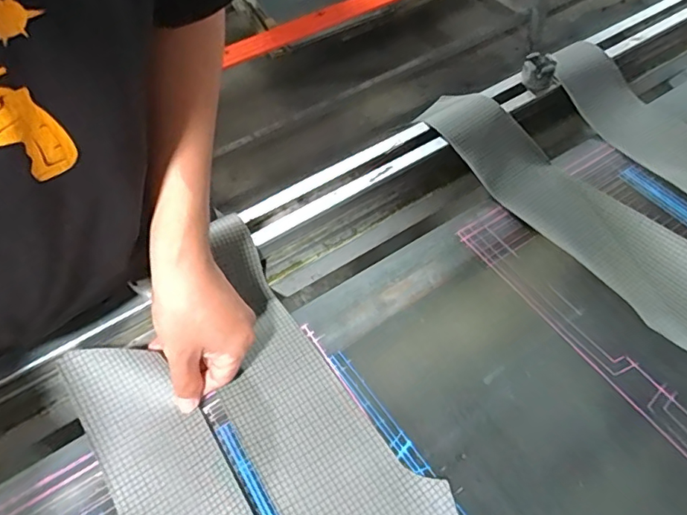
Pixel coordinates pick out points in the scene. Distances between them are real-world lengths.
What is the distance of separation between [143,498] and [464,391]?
11.03 inches

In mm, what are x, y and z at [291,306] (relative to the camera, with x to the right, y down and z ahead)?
(-53, 51, 530)

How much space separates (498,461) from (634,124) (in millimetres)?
490

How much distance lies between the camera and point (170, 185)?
38.2 cm

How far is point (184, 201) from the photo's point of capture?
1.268 feet

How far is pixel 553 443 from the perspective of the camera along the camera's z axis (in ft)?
1.378

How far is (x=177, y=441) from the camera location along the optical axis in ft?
1.455

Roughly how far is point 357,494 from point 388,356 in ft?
0.404

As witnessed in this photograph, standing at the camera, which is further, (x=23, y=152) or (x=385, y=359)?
(x=385, y=359)

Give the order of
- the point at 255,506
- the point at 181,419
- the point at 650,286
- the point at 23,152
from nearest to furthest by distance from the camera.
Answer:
the point at 23,152
the point at 255,506
the point at 181,419
the point at 650,286

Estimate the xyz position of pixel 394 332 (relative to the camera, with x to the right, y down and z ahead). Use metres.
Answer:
(0.050, 0.072, 0.496)

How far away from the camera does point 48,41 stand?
0.236m

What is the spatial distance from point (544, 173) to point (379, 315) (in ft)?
0.849

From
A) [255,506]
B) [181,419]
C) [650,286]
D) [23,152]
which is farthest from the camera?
[650,286]

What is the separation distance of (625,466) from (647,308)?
15.3cm

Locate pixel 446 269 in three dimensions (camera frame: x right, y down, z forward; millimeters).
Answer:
(107, 13, 532)

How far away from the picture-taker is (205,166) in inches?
15.70

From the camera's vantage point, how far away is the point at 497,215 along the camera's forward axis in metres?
0.569

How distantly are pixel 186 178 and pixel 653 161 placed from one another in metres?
0.564

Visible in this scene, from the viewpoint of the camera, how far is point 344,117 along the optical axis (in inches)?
76.91

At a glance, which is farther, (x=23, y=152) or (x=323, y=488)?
(x=323, y=488)

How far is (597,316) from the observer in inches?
19.06

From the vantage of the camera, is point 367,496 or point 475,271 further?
point 475,271
